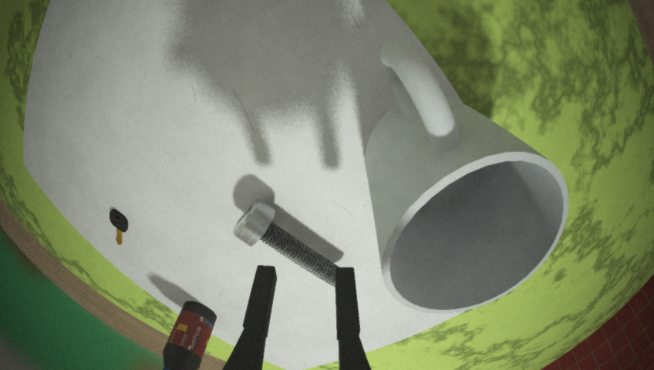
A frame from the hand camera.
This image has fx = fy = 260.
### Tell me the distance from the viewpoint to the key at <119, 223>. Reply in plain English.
Around 7.9 inches.

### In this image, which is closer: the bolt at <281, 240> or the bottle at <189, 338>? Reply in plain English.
It's the bolt.

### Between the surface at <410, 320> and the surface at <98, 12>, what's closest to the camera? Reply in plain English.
Pretty sure it's the surface at <98, 12>.

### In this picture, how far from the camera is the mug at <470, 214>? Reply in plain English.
Around 5.8 inches.

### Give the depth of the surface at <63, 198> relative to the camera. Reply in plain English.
Depth: 7.8 inches.

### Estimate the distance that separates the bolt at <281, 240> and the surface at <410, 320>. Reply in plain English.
Best guess: 7.2 inches.

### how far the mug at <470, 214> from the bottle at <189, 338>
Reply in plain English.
11.3 inches or so.

